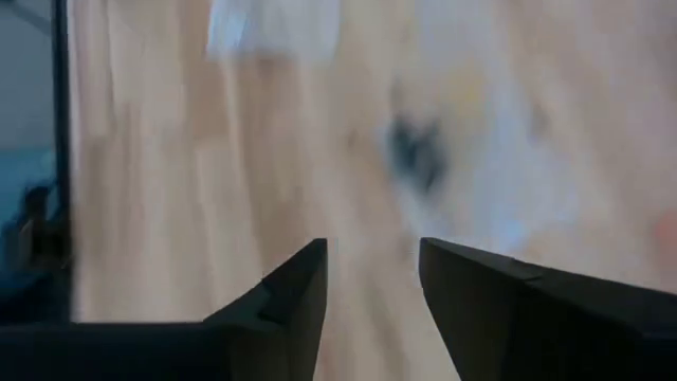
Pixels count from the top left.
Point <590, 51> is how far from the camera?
Approximately 36.5cm.
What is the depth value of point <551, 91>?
I'd say 35.8cm.
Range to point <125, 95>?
Depth: 39.4cm.
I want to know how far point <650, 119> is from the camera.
Approximately 34.3cm.
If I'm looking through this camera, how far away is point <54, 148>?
Somewhere near 38.4cm.
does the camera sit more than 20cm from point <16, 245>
Yes
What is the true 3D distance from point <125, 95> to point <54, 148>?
About 9.8cm, straight-line.
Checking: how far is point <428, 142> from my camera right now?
The depth is 35.4cm.
